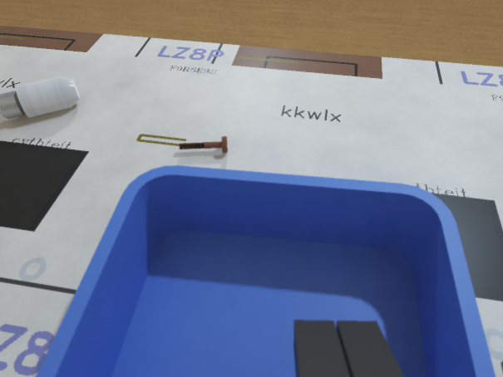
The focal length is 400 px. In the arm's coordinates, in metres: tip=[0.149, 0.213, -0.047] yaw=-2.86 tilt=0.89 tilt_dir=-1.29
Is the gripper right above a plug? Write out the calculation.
Plug: at (39, 98)
Where the gripper would land if lowered straight down: (320, 376)
Gap right in the image ≈ -0.165 m
Gap up in the image ≈ 0.154 m
Image right, in the arm's axes = (cos(yaw), sin(yaw)) = (cos(-2.86), sin(-2.86)) = (-0.961, -0.278)
Image up, in the arm's axes = (-sin(yaw), cos(yaw)) = (0.278, -0.961)
Move = gap right × image right + gap up × image up = -0.165 × (-0.961, -0.278) + 0.154 × (0.278, -0.961) = (0.201, -0.102) m
Goal = tip + move = (0.149, 0.213) + (0.201, -0.102) = (0.350, 0.111) m
Distance to move = √(0.201² + (-0.102)²) = 0.225 m
Lined up (within 0.02 m)? 0.225 ≥ 0.02, so no
